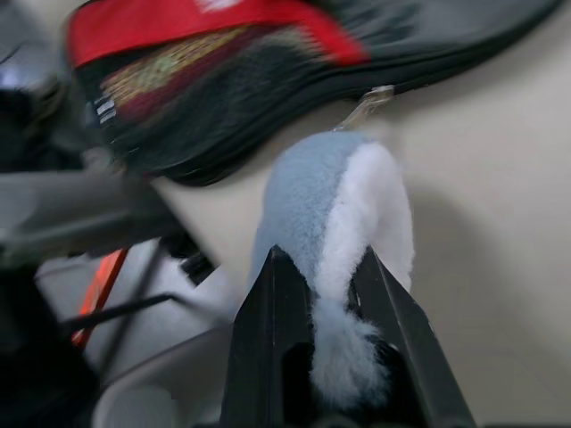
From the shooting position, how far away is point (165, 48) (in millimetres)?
176

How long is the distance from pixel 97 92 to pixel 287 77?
0.326 feet

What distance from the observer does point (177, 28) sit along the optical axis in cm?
17.5

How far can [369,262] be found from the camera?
70 mm

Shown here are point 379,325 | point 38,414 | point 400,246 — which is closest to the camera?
point 379,325

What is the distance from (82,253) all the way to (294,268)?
0.410 metres

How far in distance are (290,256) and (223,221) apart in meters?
0.110

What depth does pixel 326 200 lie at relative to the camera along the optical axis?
7.4 centimetres

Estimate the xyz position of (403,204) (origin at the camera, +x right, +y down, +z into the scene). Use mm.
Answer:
(34, -3, 97)

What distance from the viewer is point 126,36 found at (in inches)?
7.12

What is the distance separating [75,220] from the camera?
0.374 metres

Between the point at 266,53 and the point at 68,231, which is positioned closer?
the point at 266,53

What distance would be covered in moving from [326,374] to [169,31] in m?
0.179

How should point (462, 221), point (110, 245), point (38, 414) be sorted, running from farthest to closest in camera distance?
point (110, 245), point (38, 414), point (462, 221)

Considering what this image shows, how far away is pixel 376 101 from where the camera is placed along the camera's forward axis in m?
0.164

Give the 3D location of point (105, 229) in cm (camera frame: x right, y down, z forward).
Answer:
(-20.2, 1.8, 40.5)

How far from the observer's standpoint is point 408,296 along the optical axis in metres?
0.067

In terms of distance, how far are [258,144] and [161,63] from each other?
0.209 ft

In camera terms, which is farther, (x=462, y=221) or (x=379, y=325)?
(x=462, y=221)

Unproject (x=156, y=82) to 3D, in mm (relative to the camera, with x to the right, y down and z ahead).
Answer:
(-62, -65, 174)

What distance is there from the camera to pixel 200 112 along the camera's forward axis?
0.170 metres

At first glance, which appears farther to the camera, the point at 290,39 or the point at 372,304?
the point at 290,39

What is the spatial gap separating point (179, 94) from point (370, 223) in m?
0.132
